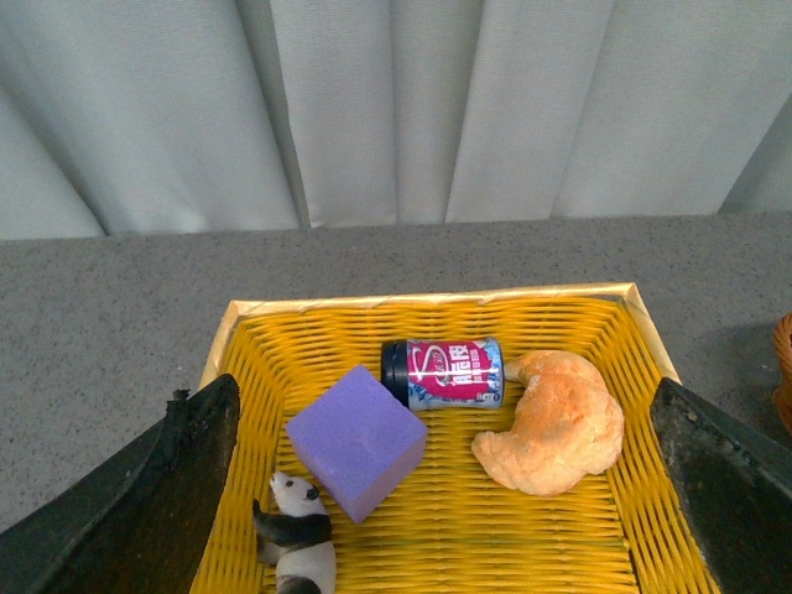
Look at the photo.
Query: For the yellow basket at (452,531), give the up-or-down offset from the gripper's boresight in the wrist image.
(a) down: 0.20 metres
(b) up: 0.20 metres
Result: (a)
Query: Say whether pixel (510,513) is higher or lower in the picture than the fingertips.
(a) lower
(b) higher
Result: (a)
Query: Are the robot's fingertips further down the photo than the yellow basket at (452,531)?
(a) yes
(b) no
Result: (b)
